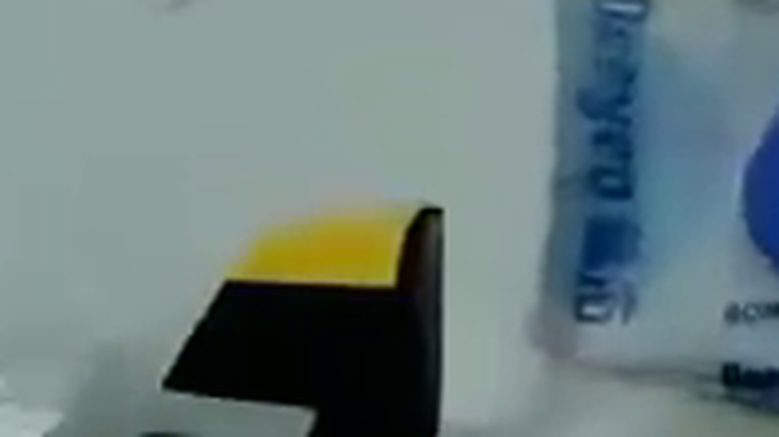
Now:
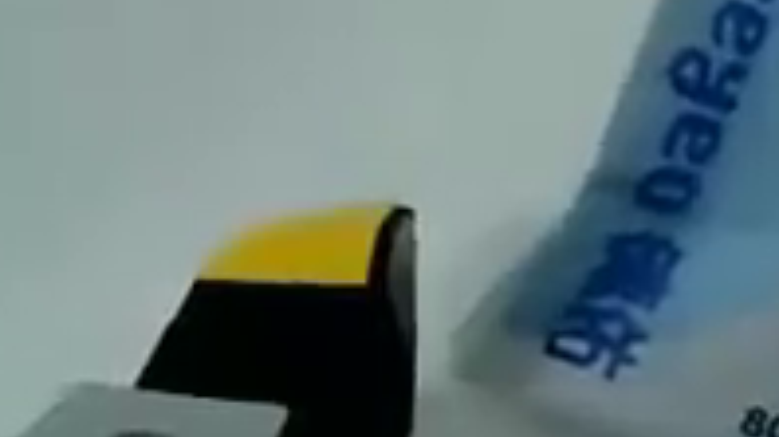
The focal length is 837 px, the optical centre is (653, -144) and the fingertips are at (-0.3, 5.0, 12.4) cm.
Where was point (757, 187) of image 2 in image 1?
[668, 164]
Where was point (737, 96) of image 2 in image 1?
[629, 114]
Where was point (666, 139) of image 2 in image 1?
[594, 148]
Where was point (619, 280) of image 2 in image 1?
[605, 253]
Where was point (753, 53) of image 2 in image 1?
[631, 84]
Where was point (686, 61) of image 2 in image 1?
[587, 97]
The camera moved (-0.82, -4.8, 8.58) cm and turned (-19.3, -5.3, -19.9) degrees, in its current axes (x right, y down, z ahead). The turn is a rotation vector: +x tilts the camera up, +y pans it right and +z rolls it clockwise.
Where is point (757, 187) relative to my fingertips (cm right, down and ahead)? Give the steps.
In image 1: (668, 164)
Lens distortion: noticeable, but triangulation still works here
Corrected for the turn = (668, 164) rotated by (19.3, 5.3, 19.9) degrees = (689, -125)
Disparity in y = -125 - 187 = -312 px
Pixels from centre = -125 - (-144) = 19 px
Depth = (focal length · move down - pixels from centre · move ahead) / disparity = (837 · (-4.8) - 19 · 8.58) / (-312) = (-4017.6 - 163.02) / (-312) = -4180.62 / (-312) = 13.4 cm
Right of the camera ≈ 1.8 cm
Down from the camera ≈ 5.6 cm
Offset = (right, down, depth) - fingertips = (1.8, 5.6, 13.4) - (-0.3, 5.0, 12.4) = (2.1, 0.6, 1.0) cm
Between the fingers? maybe
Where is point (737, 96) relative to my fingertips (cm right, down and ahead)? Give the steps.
In image 1: (629, 114)
Lens distortion: small
Corrected for the turn = (629, 114) rotated by (19.3, 5.3, 19.9) degrees = (670, -180)
Disparity in y = -180 - 96 = -276 px
Pixels from centre = -180 - (-144) = -36 px
Depth = (focal length · move down - pixels from centre · move ahead) / disparity = (837 · (-4.8) - (-36) · 8.58) / (-276) = (-4017.6 - (-308.88)) / (-276) = -3708.72 / (-276) = 13.4 cm
Right of the camera ≈ 1.4 cm
Down from the camera ≈ 4.0 cm
Offset = (right, down, depth) - fingertips = (1.4, 4.0, 13.4) - (-0.3, 5.0, 12.4) = (1.7, -1.0, 1.0) cm
Between the fingers? maybe
